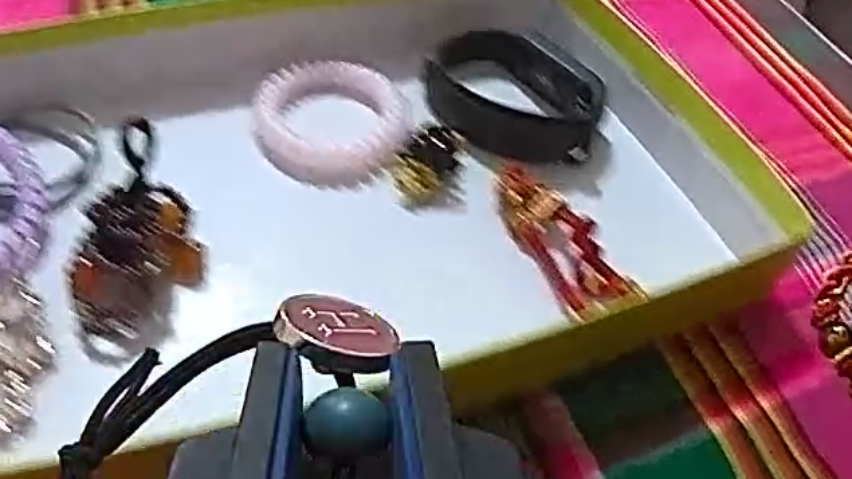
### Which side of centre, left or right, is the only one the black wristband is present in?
right

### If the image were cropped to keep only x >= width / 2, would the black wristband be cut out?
no

